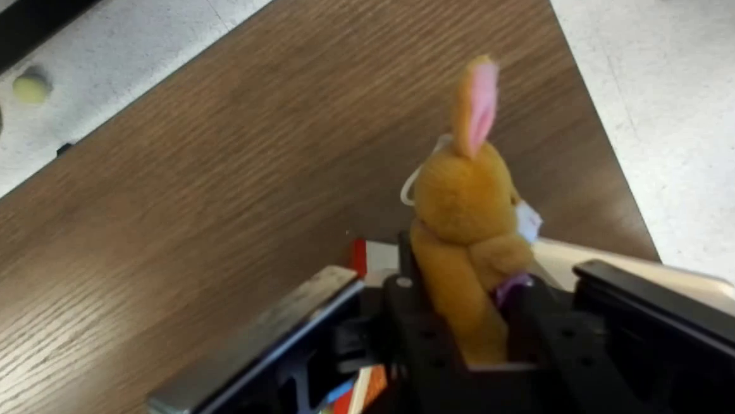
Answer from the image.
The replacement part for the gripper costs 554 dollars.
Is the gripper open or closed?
Closed around an object.

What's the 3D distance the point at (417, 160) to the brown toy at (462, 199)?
12.5 cm

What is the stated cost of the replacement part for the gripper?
The replacement part costs 554 dollars.

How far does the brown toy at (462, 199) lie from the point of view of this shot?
13.4 cm

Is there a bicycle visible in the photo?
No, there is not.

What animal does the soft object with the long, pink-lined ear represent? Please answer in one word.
Rabbit

